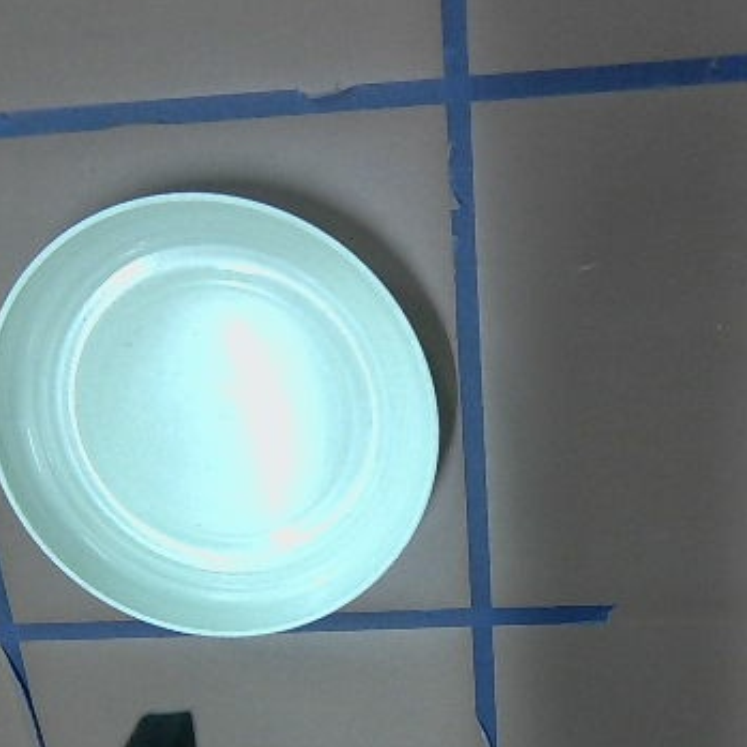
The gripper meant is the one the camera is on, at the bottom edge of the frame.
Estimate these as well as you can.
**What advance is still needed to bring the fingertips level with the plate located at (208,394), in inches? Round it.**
The plate located at (208,394): 11 in.

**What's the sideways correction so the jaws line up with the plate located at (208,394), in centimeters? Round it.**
My estimate is 11 cm to the left.

